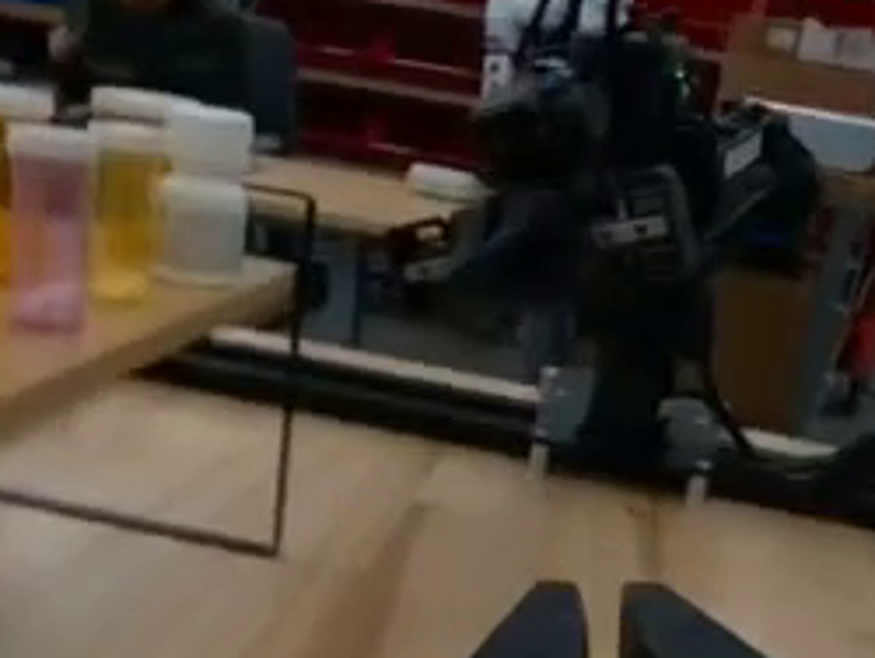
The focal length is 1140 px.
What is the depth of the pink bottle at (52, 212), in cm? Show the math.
True size ≈ 6.3 cm
Edges: (52, 127), (52, 330)
Apparent size = 330 − 127 = 203 px
Distance = focal length × true size ÷ apparent size = 1140 × 6.3 ÷ 203 = 35.4 cm
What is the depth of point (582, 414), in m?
0.791
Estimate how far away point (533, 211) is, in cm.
59.4
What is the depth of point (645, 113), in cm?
63.8
